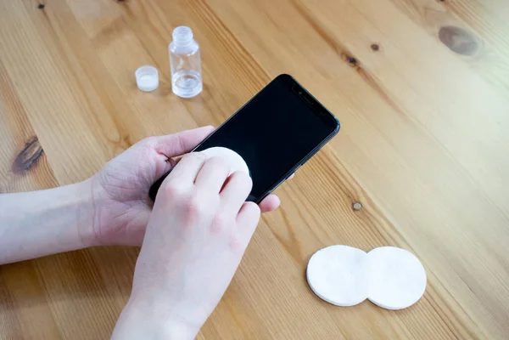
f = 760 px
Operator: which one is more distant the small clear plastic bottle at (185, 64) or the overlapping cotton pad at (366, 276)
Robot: small clear plastic bottle
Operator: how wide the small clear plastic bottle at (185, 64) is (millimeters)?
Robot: 27
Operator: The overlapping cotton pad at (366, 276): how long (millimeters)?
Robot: 89
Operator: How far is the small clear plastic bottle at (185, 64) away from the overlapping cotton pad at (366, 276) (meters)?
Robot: 0.258
